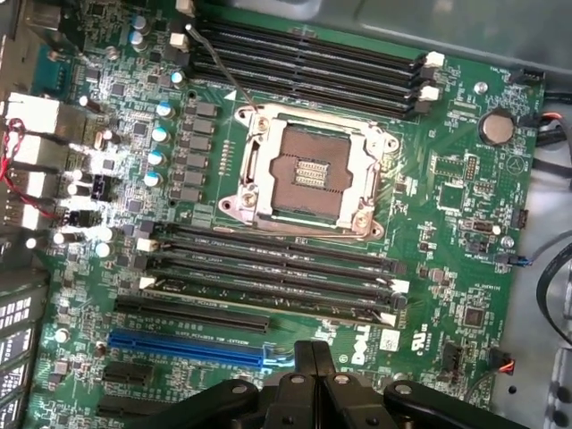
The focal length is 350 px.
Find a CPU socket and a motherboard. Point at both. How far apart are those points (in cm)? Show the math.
CPU socket: pixel (308, 180), depth ≈ 21.9 cm
Motherboard: pixel (334, 198), depth ≈ 21.8 cm
Offset across the image ≈ 1.9 cm
Depth offset = 21.9 − 21.8 = 0.1 cm
Total distance = √(offset across the image² + depth offset²) = √(1.9² + 0.1²) = 1.9 cm
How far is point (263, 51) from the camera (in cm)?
21.2
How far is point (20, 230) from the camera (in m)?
0.197
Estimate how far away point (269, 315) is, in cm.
21.9
